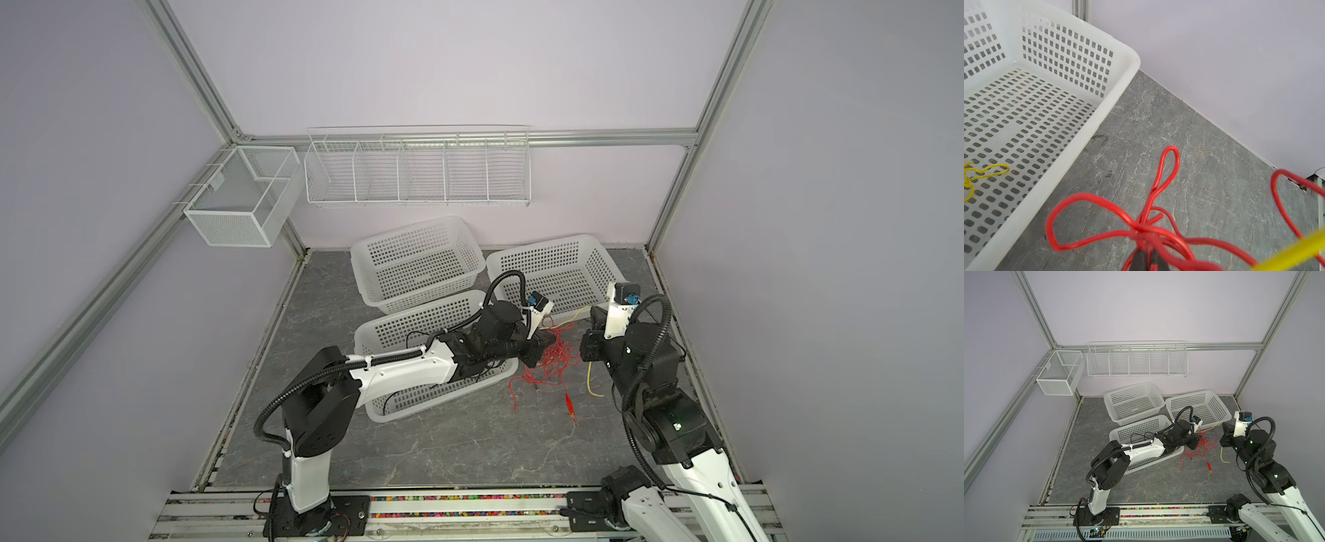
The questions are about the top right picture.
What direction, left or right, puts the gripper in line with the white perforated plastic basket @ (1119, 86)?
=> left
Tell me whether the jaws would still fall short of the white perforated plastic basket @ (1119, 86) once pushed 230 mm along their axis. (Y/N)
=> N
